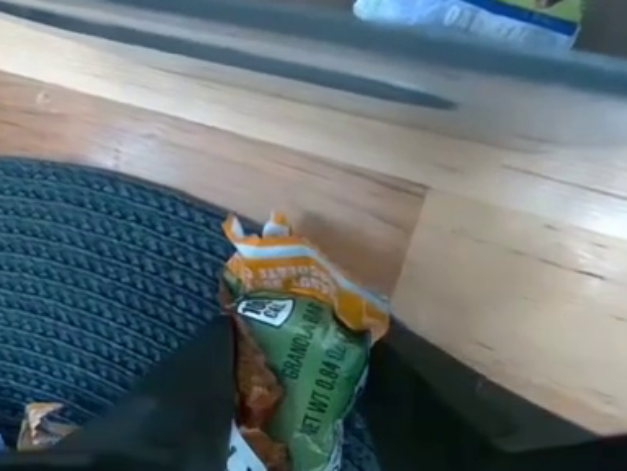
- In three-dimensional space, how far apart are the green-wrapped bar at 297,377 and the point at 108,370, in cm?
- 6 centimetres
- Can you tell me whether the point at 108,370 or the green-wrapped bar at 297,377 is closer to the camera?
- the green-wrapped bar at 297,377
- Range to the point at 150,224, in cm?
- 12 centimetres
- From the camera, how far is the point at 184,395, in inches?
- 3 inches
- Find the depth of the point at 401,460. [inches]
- 3 inches
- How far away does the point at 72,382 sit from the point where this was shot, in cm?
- 12 centimetres
